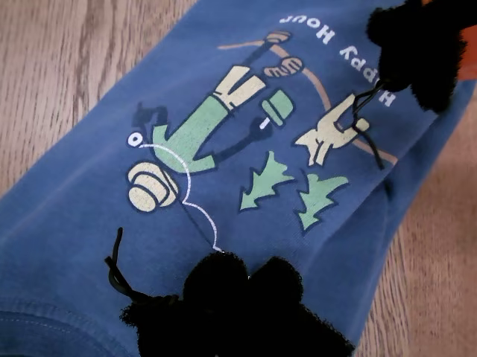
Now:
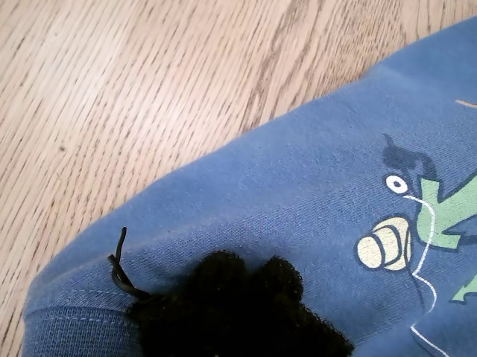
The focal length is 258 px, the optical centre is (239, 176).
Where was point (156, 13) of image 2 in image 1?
out of view
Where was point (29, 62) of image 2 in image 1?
out of view
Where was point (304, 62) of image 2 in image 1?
[113, 57]
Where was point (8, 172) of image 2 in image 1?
out of view
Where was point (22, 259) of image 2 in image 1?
out of view
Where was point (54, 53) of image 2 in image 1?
out of view
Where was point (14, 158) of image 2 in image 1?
out of view
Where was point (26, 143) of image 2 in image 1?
out of view
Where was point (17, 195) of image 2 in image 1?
out of view
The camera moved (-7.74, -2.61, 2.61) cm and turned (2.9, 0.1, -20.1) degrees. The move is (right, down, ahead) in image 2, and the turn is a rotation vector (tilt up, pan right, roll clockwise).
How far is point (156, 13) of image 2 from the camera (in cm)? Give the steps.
In image 1: out of view, so can't triangulate
Estimated depth ≈ 11.2 cm
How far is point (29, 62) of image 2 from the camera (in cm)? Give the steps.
In image 1: out of view, so can't triangulate
Estimated depth ≈ 9.8 cm
